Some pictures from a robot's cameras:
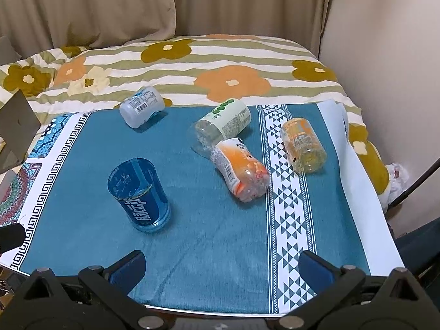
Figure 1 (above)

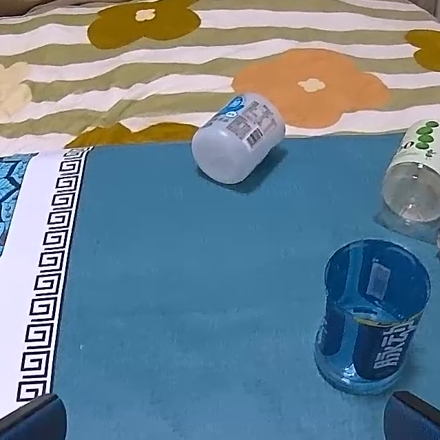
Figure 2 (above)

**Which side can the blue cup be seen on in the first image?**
Left

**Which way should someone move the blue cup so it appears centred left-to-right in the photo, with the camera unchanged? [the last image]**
Left

